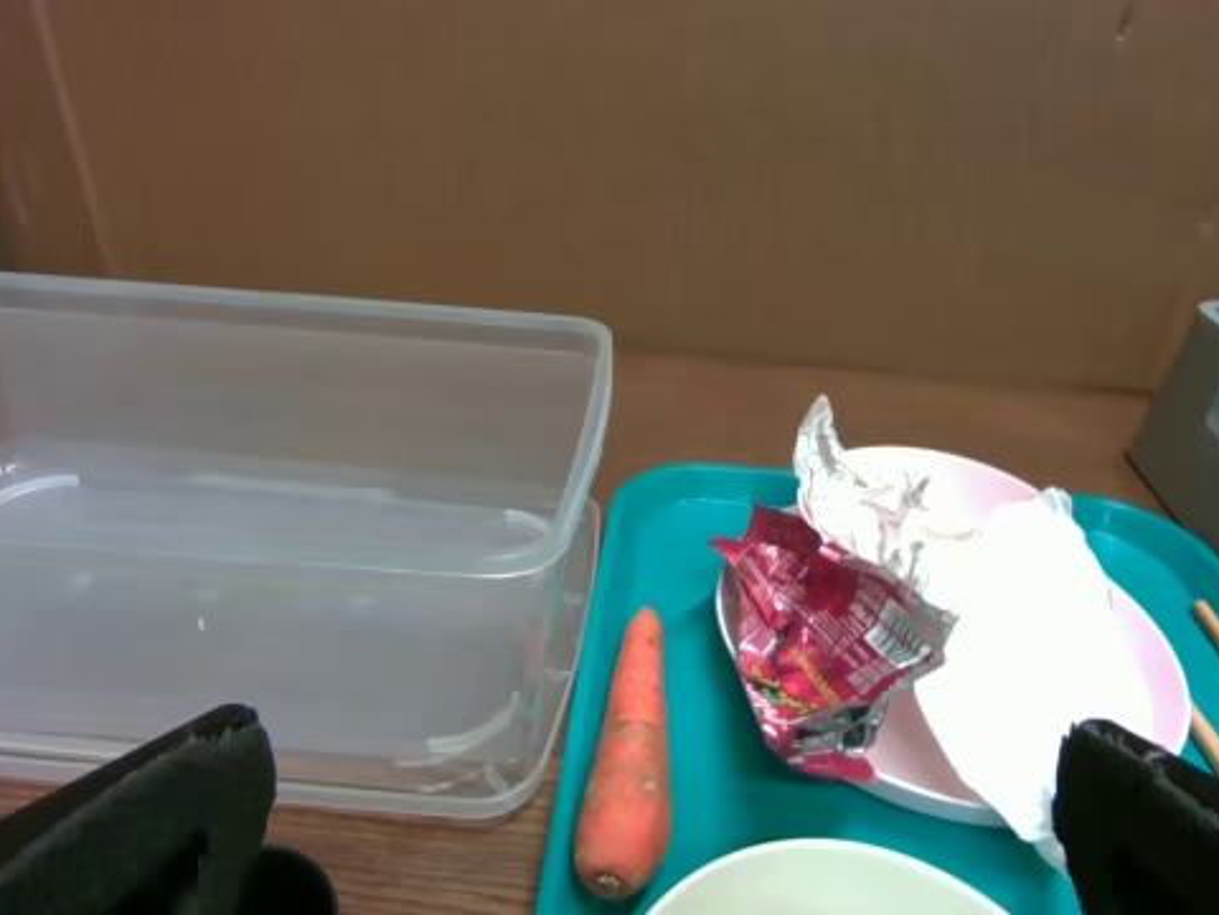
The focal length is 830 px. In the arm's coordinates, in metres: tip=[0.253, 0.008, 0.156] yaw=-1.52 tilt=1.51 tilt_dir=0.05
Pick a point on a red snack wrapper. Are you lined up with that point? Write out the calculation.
Red snack wrapper: at (844, 634)
Going straight down, the gripper lands: below the image
Gap right in the image ≈ 0.075 m
Gap up in the image ≈ 0.162 m
Image right, in the arm's axes = (cos(yaw), sin(yaw)) = (cos(-1.52), sin(-1.52)) = (0.051, -0.999)
Image up, in the arm's axes = (-sin(yaw), cos(yaw)) = (0.999, 0.051)
Move = gap right × image right + gap up × image up = 0.075 × (0.051, -0.999) + 0.162 × (0.999, 0.051) = (0.166, -0.067) m
Target = tip + move = (0.253, 0.008) + (0.166, -0.067) = (0.419, -0.059) m
Length of the move = √(0.166² + (-0.067)²) = 0.179 m
Lined up (within 0.02 m)? 0.179 ≥ 0.02, so no
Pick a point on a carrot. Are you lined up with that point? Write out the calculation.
Carrot: at (623, 829)
Going straight down, the gripper lands: below the image
Gap right in the image ≈ 0.000 m
Gap up in the image ≈ 0.089 m
Image right, in the arm's axes = (cos(yaw), sin(yaw)) = (cos(-1.52), sin(-1.52)) = (0.051, -0.999)
Image up, in the arm's axes = (-sin(yaw), cos(yaw)) = (0.999, 0.051)
Move = gap right × image right + gap up × image up = 0.000 × (0.051, -0.999) + 0.089 × (0.999, 0.051) = (0.089, 0.005) m
Target = tip + move = (0.253, 0.008) + (0.089, 0.005) = (0.342, 0.013) m
Length of the move = √(0.089² + 0.005²) = 0.089 m
Lined up (within 0.02 m)? 0.089 ≥ 0.02, so no
